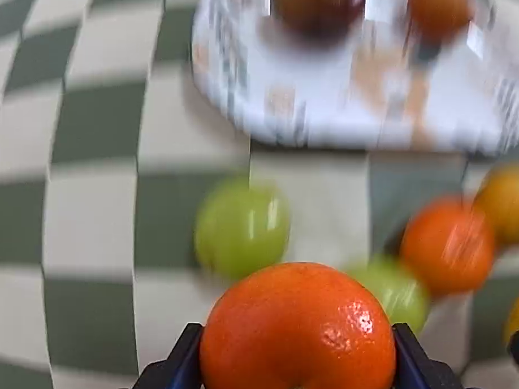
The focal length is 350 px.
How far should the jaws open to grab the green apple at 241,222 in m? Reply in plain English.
To grasp the green apple at 241,222, the gripper must open about 0.053m.

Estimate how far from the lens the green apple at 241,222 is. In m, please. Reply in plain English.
The scene depth at the green apple at 241,222 is 0.182m.

